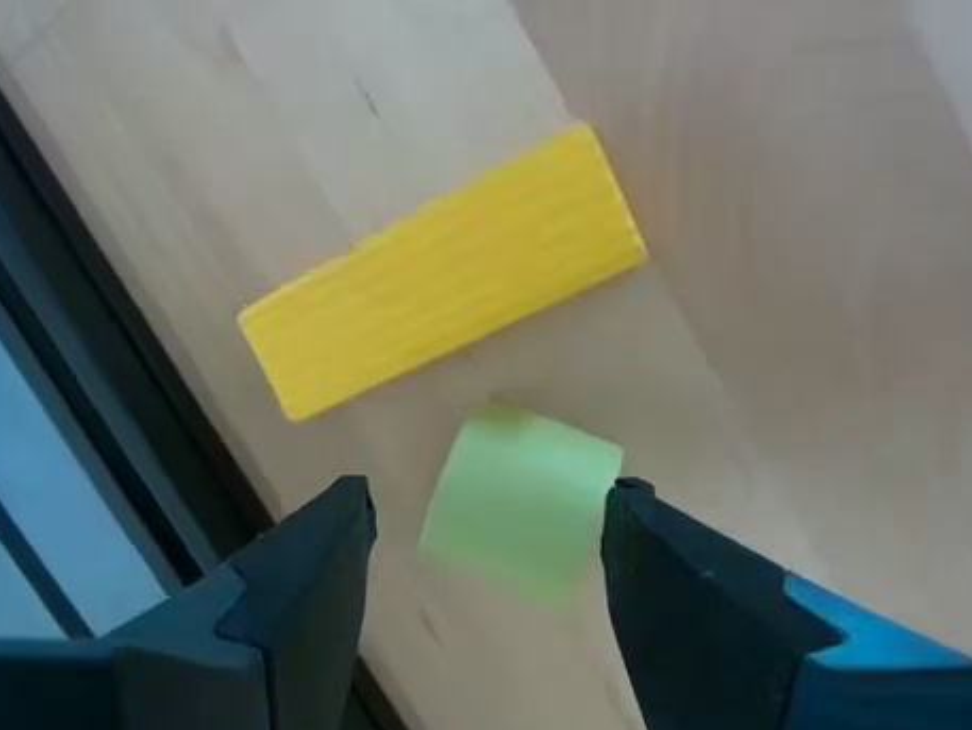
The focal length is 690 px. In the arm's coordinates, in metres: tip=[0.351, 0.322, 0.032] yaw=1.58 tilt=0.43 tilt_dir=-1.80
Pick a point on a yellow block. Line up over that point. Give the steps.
Yellow block: at (445, 299)
Where the gripper would land: (525, 467)
Gap right in the picture ~ -0.014 m
Gap up in the picture ~ 0.031 m
Picture right, in the arm's axes = (cos(yaw), sin(yaw)) = (cos(1.58), sin(1.58)) = (-0.009, 1.000)
Picture up, in the arm's axes = (-sin(yaw), cos(yaw)) = (-1.000, -0.009)
Move = gap right * picture right + gap up * picture up = -0.014 * (-0.009, 1.000) + 0.031 * (-1.000, -0.009) = (-0.031, -0.014) m
New position = tip + move = (0.351, 0.322) + (-0.031, -0.014) = (0.320, 0.308) m
Distance to move = sqrt((-0.031)**2 + (-0.014)**2) = 0.034 m
Lined up before moving (within 0.02 m)? 0.034 >= 0.02, so no
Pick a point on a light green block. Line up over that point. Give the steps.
Light green block: at (517, 509)
Where the gripper would land: (525, 467)
Gap right in the picture ~ -0.001 m
Gap up in the picture ~ -0.009 m
Picture right, in the arm's axes = (cos(yaw), sin(yaw)) = (cos(1.58), sin(1.58)) = (-0.009, 1.000)
Picture up, in the arm's axes = (-sin(yaw), cos(yaw)) = (-1.000, -0.009)
Move = gap right * picture right + gap up * picture up = -0.001 * (-0.009, 1.000) + (-0.009) * (-1.000, -0.009) = (0.009, -0.001) m
New position = tip + move = (0.351, 0.322) + (0.009, -0.001) = (0.360, 0.321) m
Distance to move = sqrt(0.009**2 + (-0.001)**2) = 0.009 m
Lined up before moving (within 0.02 m)? 0.009 < 0.02, so yes
